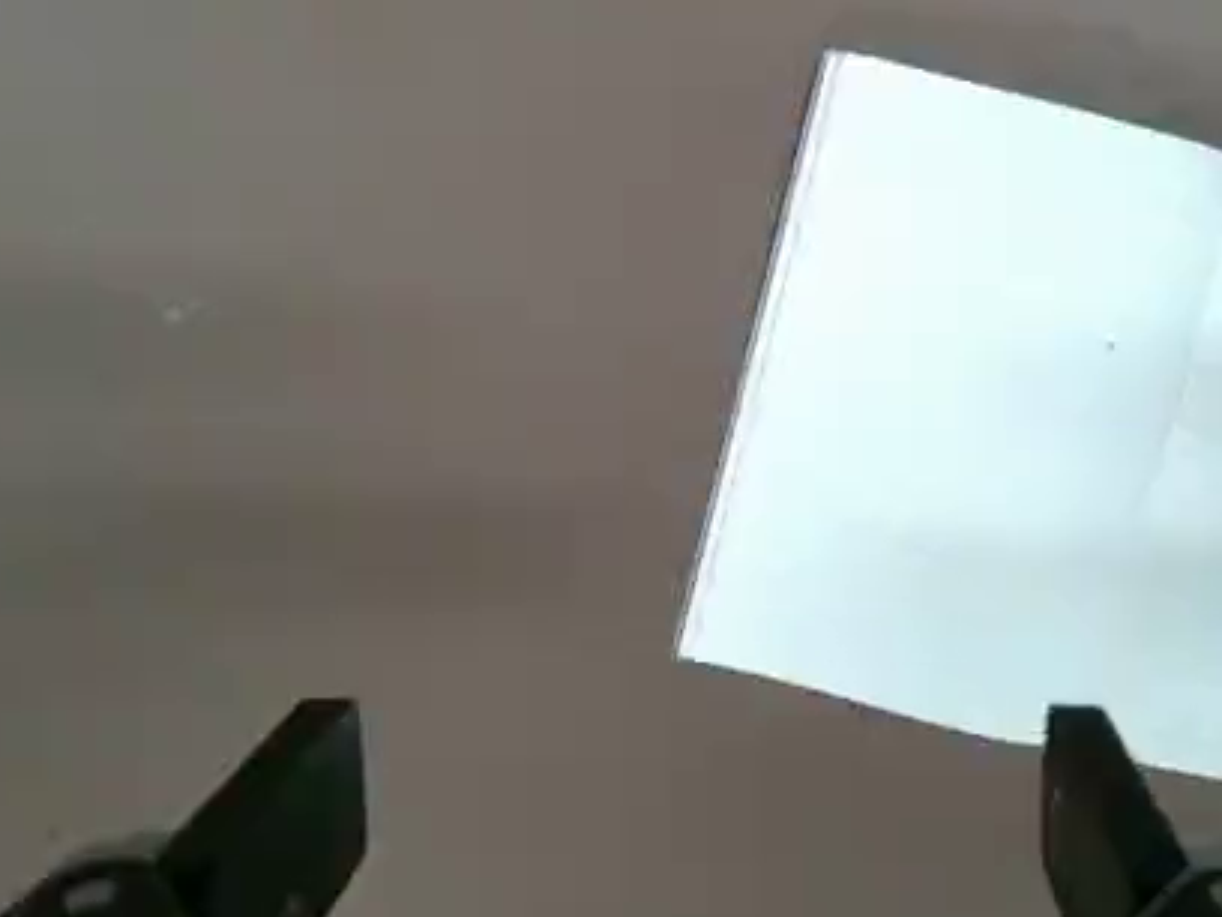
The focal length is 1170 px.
In reality, the page near (995, 259) is 141 millimeters wide.
A ruler laid along the page near (995, 259) would read about 210 millimeters.
The picture puts the page near (995, 259) at a depth of 379 millimeters.
